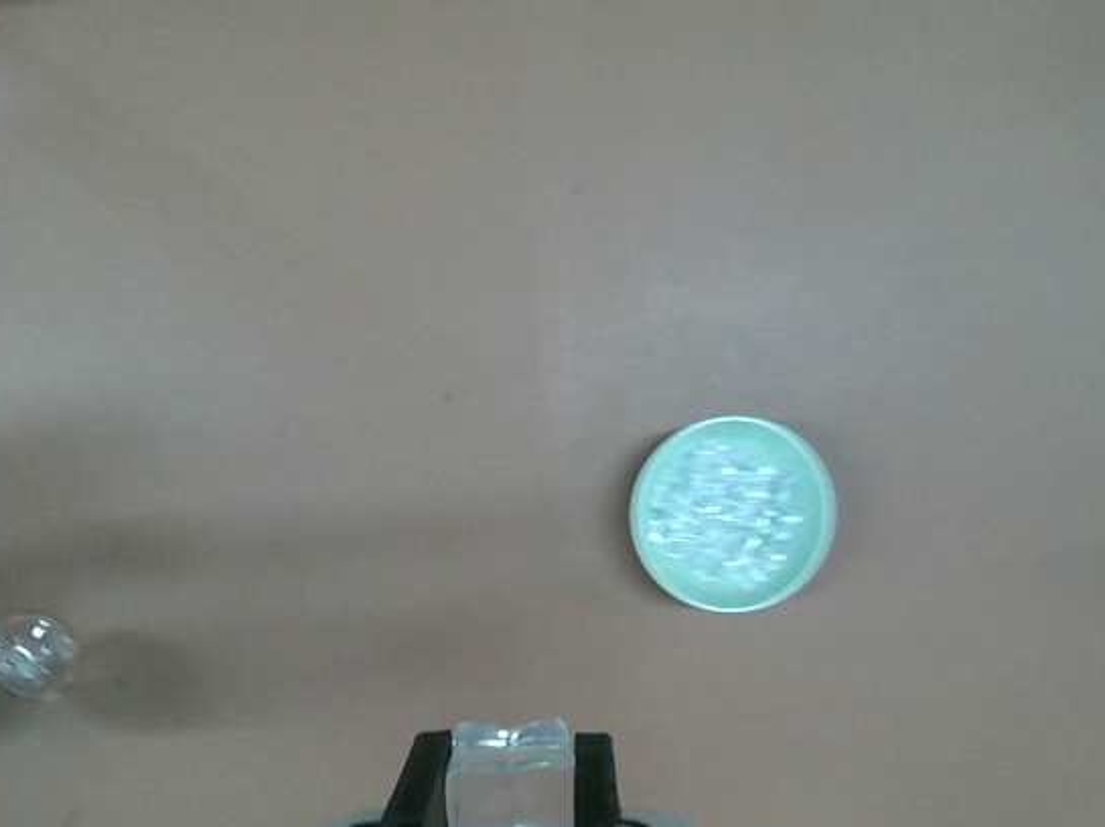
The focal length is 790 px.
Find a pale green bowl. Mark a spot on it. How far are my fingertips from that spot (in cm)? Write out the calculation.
Where the fingertips would meet: at (512, 775), depth ≈ 16.4 cm
Pale green bowl: at (724, 461), depth ≈ 56.0 cm
Ahead = object depth - fingertip depth = 56.0 - 16.4 = 39.6 cm
Right of the fingertips ≈ 12.5 cm
Down from the fingertips ≈ -8.0 cm
Total distance = √(ahead² + right² + down²) = √(39.6² + 12.5² + (-8.0)²) = 42.3 cm
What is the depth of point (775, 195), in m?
0.562
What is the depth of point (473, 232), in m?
0.569
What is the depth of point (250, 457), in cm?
58.7
